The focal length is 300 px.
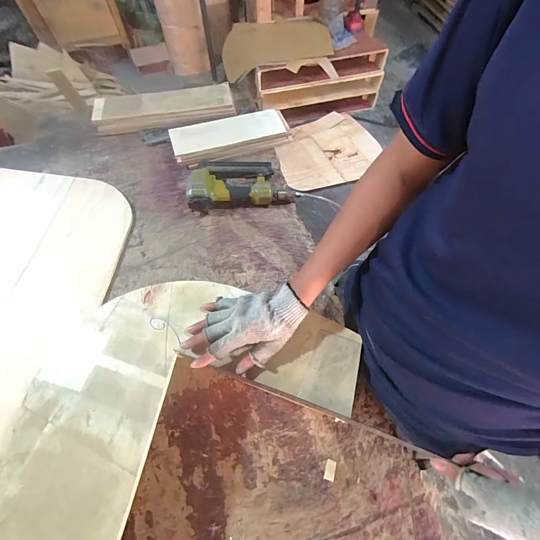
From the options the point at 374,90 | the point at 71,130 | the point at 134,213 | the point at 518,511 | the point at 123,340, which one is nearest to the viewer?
the point at 518,511

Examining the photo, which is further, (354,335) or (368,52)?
(368,52)

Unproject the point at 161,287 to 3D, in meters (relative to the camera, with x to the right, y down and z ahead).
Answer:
(-0.193, 0.031, 0.534)

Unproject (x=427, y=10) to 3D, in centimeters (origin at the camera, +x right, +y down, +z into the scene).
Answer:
(109.2, -180.6, 209.0)

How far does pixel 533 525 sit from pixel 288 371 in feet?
1.064

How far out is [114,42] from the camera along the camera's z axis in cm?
208.3

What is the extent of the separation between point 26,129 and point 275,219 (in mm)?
1409

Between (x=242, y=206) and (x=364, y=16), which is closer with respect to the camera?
(x=242, y=206)

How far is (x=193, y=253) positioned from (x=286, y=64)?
1.421 m

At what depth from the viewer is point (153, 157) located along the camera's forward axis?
0.828 m

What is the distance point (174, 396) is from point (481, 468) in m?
0.490

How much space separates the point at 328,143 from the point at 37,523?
187.2cm

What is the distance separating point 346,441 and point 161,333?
0.368 metres

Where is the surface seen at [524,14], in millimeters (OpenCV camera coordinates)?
(153, -154, 181)

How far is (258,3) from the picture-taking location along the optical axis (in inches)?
66.58

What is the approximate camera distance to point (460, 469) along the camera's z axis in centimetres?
39.6

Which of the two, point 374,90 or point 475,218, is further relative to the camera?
point 374,90

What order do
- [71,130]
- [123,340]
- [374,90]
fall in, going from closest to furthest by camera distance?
[123,340], [71,130], [374,90]

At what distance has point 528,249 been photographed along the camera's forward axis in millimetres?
216

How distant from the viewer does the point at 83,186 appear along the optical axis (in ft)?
2.505

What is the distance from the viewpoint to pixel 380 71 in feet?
5.642

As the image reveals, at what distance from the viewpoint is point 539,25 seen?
0.177 metres

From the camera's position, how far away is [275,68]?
1.617 metres
